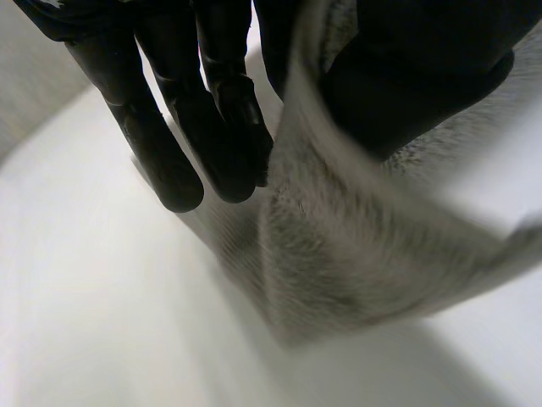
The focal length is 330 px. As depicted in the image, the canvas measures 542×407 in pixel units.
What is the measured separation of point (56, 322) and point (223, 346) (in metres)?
0.172

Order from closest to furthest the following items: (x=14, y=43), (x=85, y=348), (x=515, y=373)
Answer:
(x=515, y=373), (x=85, y=348), (x=14, y=43)

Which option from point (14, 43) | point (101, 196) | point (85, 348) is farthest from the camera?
point (14, 43)

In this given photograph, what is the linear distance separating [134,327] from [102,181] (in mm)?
202

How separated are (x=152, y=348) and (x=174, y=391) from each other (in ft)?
0.122

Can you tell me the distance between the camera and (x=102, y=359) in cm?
25.5

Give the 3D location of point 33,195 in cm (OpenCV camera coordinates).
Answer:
(-33.5, -1.5, 46.2)

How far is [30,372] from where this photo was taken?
0.278 metres

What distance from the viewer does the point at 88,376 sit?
0.830 feet

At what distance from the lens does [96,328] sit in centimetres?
27.1

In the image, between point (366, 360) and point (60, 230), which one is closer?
point (366, 360)

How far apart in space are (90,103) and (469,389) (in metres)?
0.655

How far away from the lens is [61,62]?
0.591m

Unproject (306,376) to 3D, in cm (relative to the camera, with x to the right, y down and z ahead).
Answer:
(2.2, 10.5, 20.4)

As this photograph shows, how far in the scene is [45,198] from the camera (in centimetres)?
43.7

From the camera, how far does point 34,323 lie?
0.306 meters

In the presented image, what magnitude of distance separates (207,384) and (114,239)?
17.0cm

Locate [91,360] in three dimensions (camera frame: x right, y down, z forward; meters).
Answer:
(-0.141, 0.121, 0.258)

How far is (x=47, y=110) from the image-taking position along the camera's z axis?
0.619 m

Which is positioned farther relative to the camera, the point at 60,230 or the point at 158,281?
the point at 60,230

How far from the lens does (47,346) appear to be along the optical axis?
0.284 m

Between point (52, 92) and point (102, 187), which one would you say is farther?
point (52, 92)

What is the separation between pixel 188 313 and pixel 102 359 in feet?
0.257
